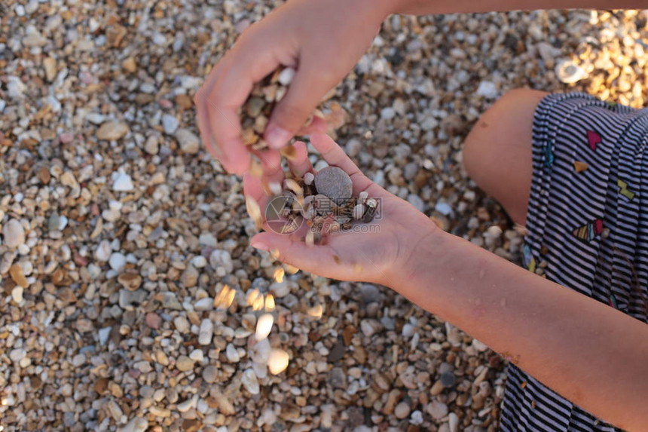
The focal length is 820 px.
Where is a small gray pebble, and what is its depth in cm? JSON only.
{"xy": [334, 184], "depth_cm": 57.4}
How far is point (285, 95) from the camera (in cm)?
46.7
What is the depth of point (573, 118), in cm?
63.2
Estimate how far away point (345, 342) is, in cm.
65.8
